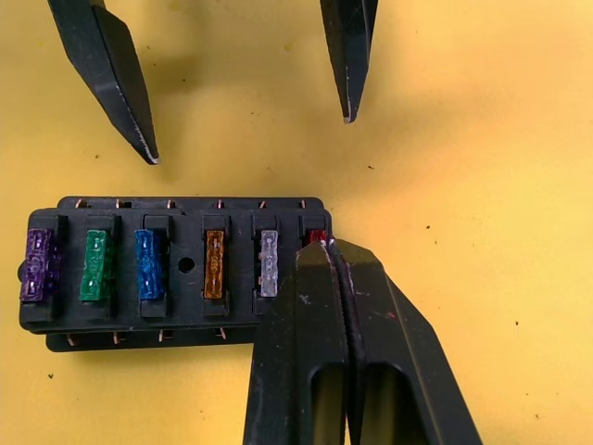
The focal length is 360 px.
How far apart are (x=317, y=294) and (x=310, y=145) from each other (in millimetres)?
85

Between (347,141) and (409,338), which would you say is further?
(347,141)

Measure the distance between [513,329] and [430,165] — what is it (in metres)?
0.069

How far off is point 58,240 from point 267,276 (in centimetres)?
6.4

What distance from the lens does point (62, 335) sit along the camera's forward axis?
0.114 meters

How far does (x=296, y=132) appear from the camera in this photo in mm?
142

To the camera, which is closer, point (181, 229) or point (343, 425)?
point (343, 425)

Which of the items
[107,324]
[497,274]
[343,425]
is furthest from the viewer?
[497,274]

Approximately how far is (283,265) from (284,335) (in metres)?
0.053

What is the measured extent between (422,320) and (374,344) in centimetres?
1.3

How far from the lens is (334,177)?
0.462ft

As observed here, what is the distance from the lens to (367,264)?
79mm

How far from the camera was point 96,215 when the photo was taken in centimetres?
11.2

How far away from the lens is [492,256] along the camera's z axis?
0.140 metres

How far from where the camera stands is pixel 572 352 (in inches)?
5.33

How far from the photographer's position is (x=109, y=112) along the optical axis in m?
0.117

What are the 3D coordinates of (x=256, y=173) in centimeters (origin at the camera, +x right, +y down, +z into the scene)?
(-1.7, -1.8, 13.9)

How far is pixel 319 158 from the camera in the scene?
0.141m

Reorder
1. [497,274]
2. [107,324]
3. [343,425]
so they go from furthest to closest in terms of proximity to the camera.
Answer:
[497,274] → [107,324] → [343,425]

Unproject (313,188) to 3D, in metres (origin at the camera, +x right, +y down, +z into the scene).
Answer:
(0.005, -0.013, 0.140)

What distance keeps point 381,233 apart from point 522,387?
0.075m

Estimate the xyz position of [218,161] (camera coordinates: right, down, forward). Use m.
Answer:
(-0.031, -0.023, 0.139)

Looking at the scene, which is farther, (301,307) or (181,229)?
(181,229)
